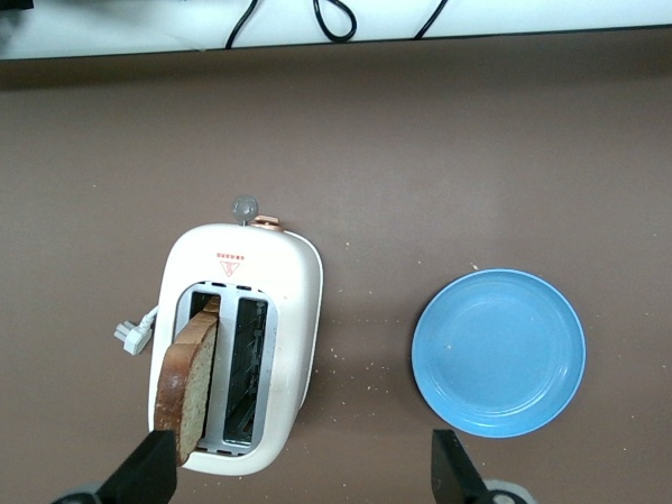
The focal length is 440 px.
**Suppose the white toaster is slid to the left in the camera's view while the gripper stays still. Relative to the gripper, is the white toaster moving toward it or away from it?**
away from it

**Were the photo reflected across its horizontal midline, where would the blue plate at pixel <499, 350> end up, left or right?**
right

